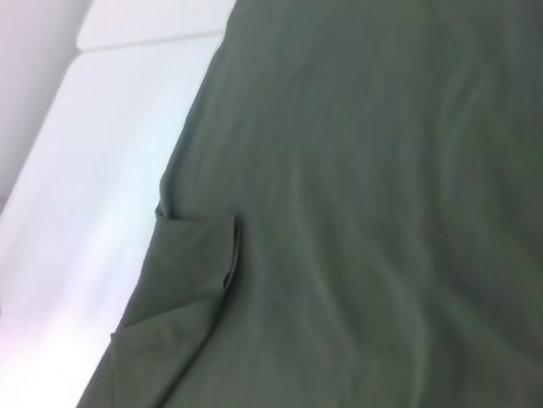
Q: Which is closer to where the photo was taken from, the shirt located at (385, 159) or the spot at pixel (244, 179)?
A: The shirt located at (385, 159)
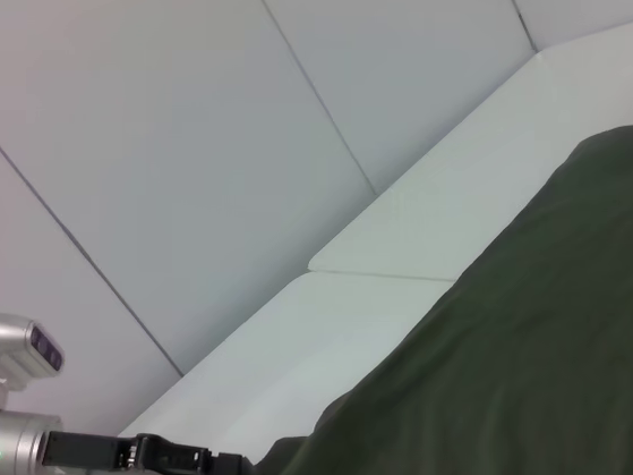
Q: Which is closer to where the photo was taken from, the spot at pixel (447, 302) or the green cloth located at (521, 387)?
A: The green cloth located at (521, 387)
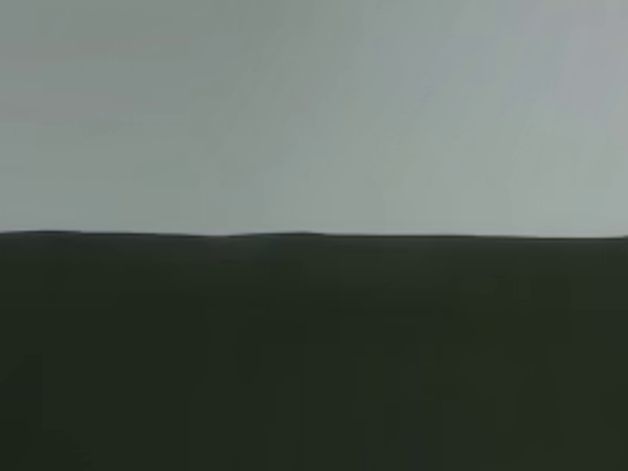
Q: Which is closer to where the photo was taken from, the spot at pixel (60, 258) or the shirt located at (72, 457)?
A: The shirt located at (72, 457)
